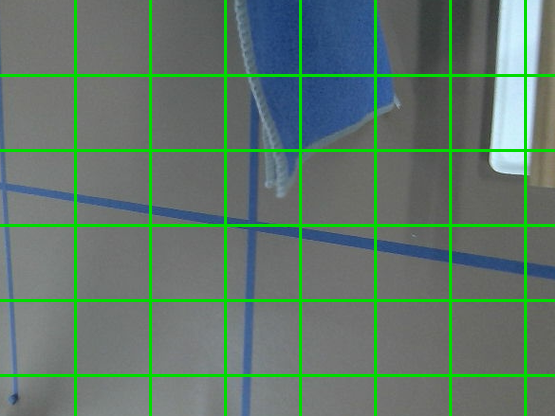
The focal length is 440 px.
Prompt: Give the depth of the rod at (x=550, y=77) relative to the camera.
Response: 23.6 cm

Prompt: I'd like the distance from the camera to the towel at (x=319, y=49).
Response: 21.5 cm

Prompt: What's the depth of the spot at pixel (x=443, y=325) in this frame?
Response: 38.1 cm

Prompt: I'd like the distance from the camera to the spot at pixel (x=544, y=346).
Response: 34.9 cm

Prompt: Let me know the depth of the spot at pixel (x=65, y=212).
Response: 57.2 cm

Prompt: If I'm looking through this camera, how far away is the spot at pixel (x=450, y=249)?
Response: 37.1 cm

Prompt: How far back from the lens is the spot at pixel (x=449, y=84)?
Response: 35.3 cm

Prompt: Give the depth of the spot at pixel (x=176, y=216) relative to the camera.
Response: 49.3 cm

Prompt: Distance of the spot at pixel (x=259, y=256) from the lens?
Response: 45.3 cm

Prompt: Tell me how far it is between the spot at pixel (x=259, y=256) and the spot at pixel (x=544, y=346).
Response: 25.7 cm

